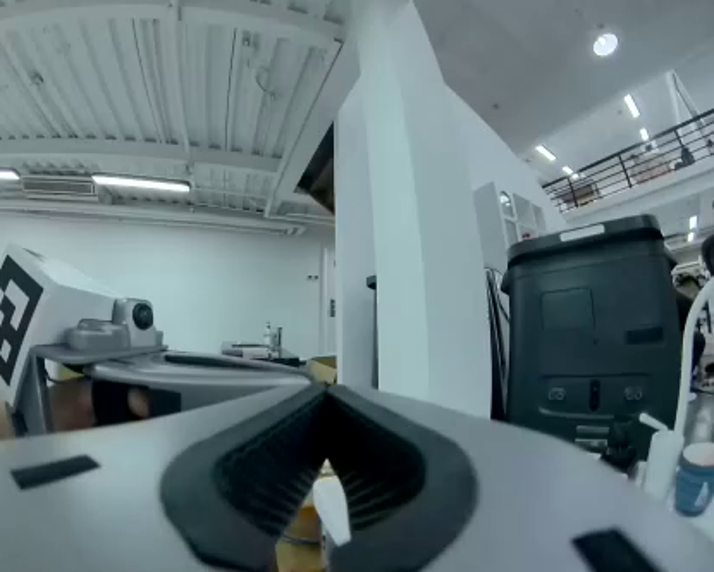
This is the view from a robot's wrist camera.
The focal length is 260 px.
Depth estimate for the point at (193, 393), please. Report lengths in m.
0.10 m
Say how far the point at (277, 350) is from the point at (348, 100). Report lengths in m.
1.99 m
Tell me which of the point at (522, 118) and the point at (277, 350) sits nearer to the lens.
the point at (277, 350)
Tell me the depth offset from the point at (207, 80) to the point at (319, 142). Report lengths in m.
0.67 m
Which one's nearer, the point at (510, 61) or the point at (348, 100)?
the point at (348, 100)
